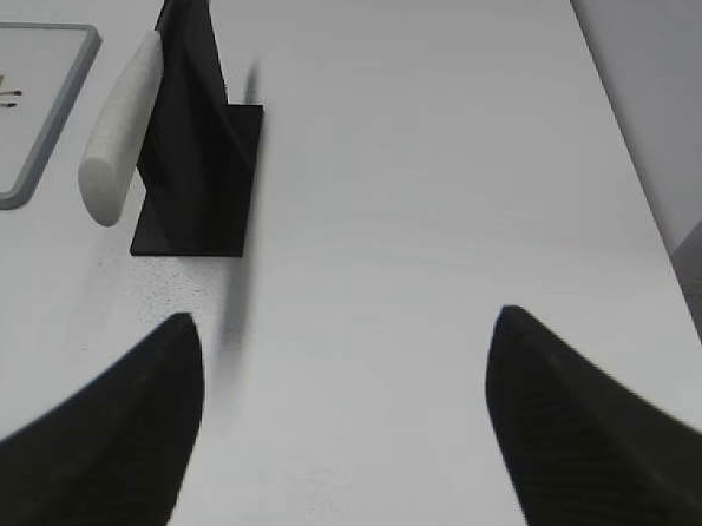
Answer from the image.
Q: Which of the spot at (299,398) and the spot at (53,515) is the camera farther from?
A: The spot at (299,398)
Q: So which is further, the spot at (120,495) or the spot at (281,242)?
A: The spot at (281,242)
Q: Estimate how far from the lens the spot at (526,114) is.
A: 0.488 m
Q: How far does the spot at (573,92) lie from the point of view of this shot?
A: 0.503 m
